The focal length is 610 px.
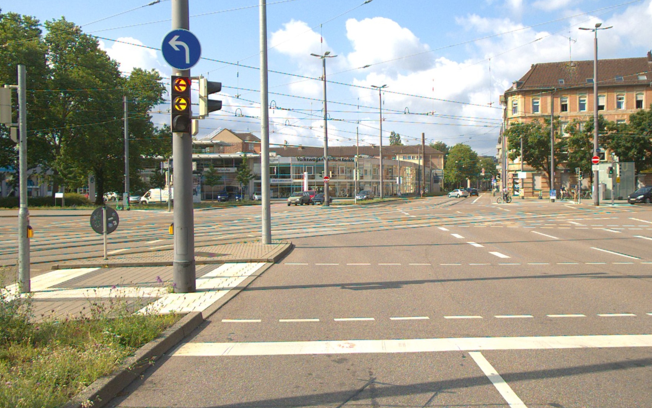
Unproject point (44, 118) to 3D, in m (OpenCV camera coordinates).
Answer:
(-27.88, -8.08, 61.49)

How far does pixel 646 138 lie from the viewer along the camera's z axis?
252 feet

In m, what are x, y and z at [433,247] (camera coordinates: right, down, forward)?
(3.11, 1.20, 17.69)

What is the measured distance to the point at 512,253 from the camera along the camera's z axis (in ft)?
52.9

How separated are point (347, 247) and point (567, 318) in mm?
10052

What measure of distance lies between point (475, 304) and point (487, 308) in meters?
0.41

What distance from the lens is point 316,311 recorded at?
8157 mm

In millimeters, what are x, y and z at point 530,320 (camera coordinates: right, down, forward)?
(2522, 1365, 7506)

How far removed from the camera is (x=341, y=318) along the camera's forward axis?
7.75 meters

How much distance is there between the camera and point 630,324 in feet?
24.0

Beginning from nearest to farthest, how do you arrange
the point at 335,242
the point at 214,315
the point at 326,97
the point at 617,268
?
the point at 214,315, the point at 617,268, the point at 335,242, the point at 326,97

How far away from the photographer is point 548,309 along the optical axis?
829cm

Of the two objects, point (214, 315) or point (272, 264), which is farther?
point (272, 264)

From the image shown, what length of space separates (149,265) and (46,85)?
183ft

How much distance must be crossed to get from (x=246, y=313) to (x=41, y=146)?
211ft

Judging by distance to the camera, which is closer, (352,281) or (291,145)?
(352,281)

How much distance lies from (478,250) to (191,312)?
11.1 meters

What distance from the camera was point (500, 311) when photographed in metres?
8.07

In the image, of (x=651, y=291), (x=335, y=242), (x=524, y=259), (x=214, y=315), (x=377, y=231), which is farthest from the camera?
(x=377, y=231)

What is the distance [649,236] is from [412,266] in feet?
41.8

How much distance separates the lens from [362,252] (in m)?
16.1

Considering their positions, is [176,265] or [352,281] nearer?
[352,281]

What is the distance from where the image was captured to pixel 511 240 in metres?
19.7
